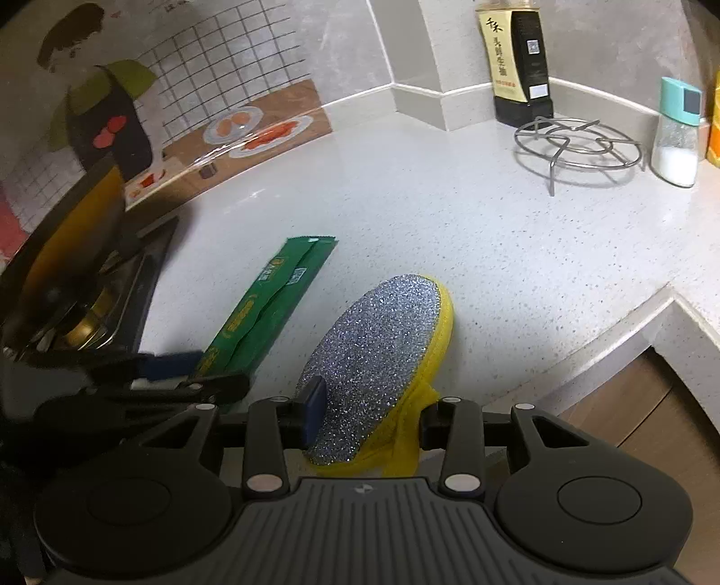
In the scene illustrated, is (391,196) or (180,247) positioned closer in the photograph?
(391,196)

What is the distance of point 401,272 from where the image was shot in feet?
0.82

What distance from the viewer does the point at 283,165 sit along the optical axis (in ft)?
1.68

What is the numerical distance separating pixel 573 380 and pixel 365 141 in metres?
0.46

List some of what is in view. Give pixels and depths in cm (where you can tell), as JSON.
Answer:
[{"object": "dark sauce bottle", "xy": [517, 67], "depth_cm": 32.4}, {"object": "wire trivet", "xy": [578, 144]}, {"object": "salt shaker", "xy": [677, 134]}, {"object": "round silver scrubbing sponge", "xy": [378, 338]}, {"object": "dark pan", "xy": [76, 251]}]

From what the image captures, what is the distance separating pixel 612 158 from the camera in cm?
28.9

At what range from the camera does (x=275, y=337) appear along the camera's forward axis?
0.786 feet

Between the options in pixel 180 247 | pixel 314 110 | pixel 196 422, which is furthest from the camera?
pixel 314 110

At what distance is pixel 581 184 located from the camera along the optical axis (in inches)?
10.64

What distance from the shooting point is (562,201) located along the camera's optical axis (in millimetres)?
259

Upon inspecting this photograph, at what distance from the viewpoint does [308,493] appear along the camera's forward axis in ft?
0.18

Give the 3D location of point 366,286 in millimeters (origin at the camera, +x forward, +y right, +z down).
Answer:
(249, 0, -14)

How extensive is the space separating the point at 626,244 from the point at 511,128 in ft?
0.93

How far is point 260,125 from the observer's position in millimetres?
529

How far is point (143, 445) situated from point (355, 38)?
66.5 centimetres

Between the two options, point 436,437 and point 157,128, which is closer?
point 436,437

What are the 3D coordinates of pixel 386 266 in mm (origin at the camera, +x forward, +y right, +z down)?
(259, 15, -30)
